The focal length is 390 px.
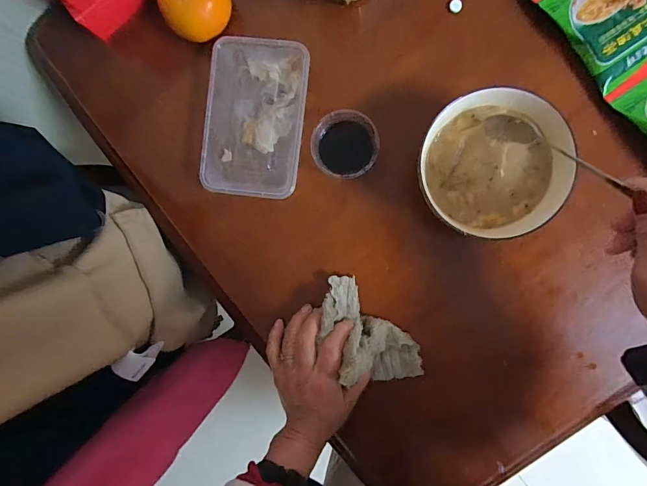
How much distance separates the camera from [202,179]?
1.393ft

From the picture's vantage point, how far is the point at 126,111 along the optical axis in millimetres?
461

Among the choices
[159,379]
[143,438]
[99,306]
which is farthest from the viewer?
[159,379]

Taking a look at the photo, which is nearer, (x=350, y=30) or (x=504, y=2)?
(x=504, y=2)

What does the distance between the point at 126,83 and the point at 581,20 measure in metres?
0.498

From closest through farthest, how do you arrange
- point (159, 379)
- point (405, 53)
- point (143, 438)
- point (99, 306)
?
point (99, 306) < point (143, 438) < point (405, 53) < point (159, 379)

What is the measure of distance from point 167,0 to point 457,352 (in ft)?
1.635

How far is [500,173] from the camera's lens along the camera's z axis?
0.379m

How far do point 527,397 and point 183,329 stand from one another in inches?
16.48

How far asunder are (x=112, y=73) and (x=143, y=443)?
0.413 meters

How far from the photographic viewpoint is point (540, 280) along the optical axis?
42.7 centimetres

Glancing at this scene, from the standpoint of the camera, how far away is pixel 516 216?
0.377 m

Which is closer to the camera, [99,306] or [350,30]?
[99,306]

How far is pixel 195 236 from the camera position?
0.456 metres

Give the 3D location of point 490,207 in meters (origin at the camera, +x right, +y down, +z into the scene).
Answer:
(0.164, -0.035, 0.384)

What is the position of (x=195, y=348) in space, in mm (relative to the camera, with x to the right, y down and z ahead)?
(-184, 151, 558)

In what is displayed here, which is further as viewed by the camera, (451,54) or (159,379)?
(159,379)

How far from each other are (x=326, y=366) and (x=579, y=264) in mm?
292

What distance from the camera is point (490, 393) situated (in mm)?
443

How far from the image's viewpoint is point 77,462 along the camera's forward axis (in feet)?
1.105

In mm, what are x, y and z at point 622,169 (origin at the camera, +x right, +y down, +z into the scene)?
(311, -76, 405)

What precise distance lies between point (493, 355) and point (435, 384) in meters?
0.074

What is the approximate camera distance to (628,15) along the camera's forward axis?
38.0cm
